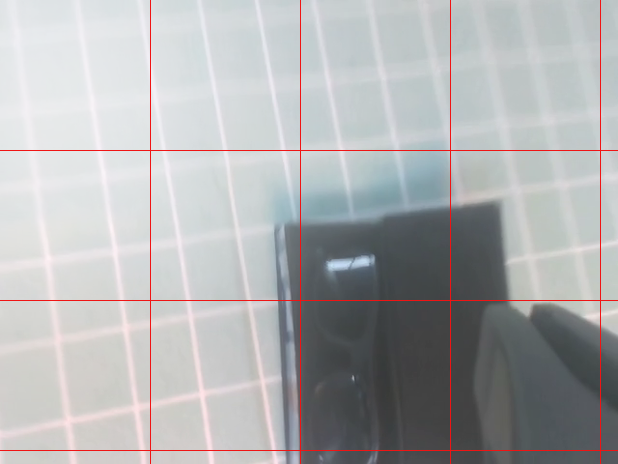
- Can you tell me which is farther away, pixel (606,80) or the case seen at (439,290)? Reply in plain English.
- pixel (606,80)
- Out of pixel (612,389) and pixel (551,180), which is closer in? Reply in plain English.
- Pixel (612,389) sits closer.
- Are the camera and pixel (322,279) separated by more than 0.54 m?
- no
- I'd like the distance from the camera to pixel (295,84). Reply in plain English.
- Estimated at 0.437 m.
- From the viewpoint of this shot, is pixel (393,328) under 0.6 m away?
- yes
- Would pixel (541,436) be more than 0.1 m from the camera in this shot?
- no
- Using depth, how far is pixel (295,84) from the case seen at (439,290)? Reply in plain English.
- Close to 0.187 m.
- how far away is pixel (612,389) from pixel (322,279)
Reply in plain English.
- My estimate is 0.285 m.
